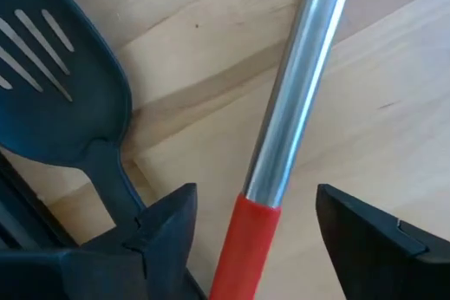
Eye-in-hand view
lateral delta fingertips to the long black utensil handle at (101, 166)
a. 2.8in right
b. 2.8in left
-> b
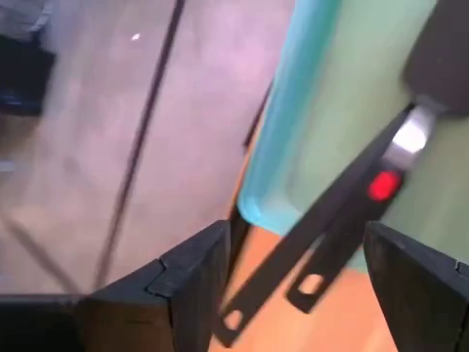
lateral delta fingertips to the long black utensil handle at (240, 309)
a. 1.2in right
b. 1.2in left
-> b
